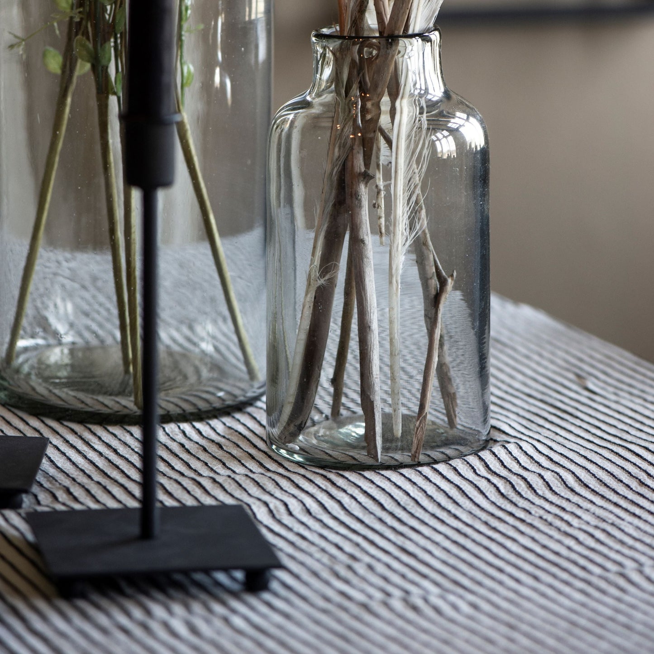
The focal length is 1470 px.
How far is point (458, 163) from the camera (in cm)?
67.7
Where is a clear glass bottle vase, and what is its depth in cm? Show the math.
Location: (378, 261)
Opposite edges: (378, 39), (378, 464)
Apparent span = 464 − 39 = 425 px
Actual span ≈ 19.7 cm
Depth = focal length × actual span ÷ apparent span = 1470 × 19.7 ÷ 425 = 68.1 cm
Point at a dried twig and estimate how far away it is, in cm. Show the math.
Location: (364, 293)
Opposite edges: (355, 139), (374, 458)
Apparent span = √((374 − 355)² + (458 − 139)²) = 320 px
Actual span ≈ 14.6 cm
Depth = focal length × actual span ÷ apparent span = 1470 × 14.6 ÷ 320 = 67.1 cm
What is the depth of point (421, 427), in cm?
68.4
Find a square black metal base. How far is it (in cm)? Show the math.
Location: (157, 556)
Opposite edges: (39, 544), (270, 548)
Apparent span = √((270 − 39)² + (548 − 544)²) = 231 px
Actual span ≈ 9.1 cm
Depth = focal length × actual span ÷ apparent span = 1470 × 9.1 ÷ 231 = 57.9 cm
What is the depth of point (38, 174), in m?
0.735
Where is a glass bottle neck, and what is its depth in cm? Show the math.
Location: (379, 61)
Opposite edges: (313, 59), (440, 63)
Apparent span = √((440 − 313)² + (63 − 59)²) = 127 px
Actual span ≈ 5.7 cm
Depth = focal length × actual span ÷ apparent span = 1470 × 5.7 ÷ 127 = 66.0 cm
